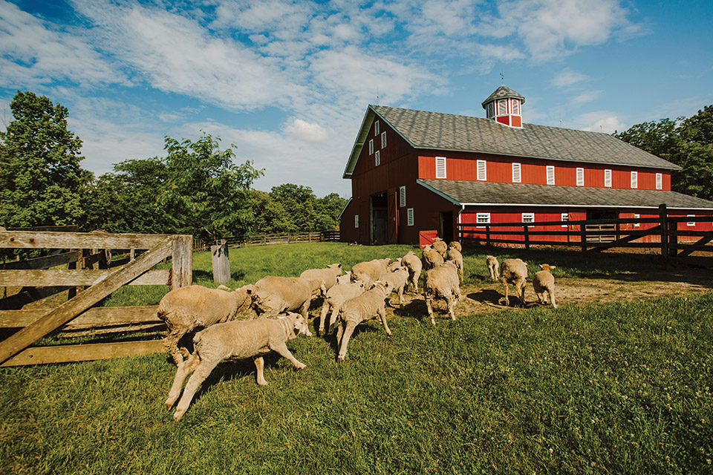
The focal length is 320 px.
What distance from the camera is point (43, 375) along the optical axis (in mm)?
4324

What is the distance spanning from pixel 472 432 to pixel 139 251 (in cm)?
2015

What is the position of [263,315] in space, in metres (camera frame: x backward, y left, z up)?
(-5.55, 1.62, -1.35)

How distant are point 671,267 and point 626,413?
11.1 m

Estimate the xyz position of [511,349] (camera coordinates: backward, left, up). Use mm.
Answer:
(-4766, -2312, -1669)

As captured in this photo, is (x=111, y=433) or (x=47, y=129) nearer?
(x=111, y=433)

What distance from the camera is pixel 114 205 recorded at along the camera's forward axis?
37.0 m

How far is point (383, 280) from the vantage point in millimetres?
6742

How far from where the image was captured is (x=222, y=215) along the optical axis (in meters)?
12.1

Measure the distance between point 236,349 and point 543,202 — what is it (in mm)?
24680

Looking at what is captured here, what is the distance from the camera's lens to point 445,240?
2495cm

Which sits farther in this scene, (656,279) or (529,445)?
(656,279)

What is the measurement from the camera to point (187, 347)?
17.7 ft

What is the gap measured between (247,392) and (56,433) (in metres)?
1.84

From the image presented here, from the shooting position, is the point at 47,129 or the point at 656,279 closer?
the point at 656,279

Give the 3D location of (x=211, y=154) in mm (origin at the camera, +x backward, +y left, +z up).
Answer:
(-11766, 5351, 3052)

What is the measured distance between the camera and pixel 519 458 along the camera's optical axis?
9.23 feet

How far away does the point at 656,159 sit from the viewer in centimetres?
3544

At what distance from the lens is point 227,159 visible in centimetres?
1193

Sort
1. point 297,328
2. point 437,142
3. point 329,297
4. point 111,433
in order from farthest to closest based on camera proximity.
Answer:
point 437,142 > point 329,297 > point 297,328 > point 111,433

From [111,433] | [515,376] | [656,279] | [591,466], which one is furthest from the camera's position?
[656,279]

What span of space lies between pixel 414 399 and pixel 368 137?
31021 mm

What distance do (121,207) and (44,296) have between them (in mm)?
35781
